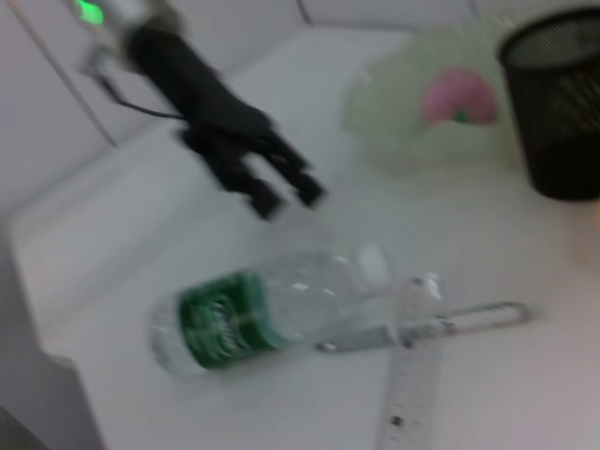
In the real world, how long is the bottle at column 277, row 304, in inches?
~6.9in
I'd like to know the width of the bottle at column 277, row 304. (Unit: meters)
~0.061m
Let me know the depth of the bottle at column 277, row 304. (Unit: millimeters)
~393mm
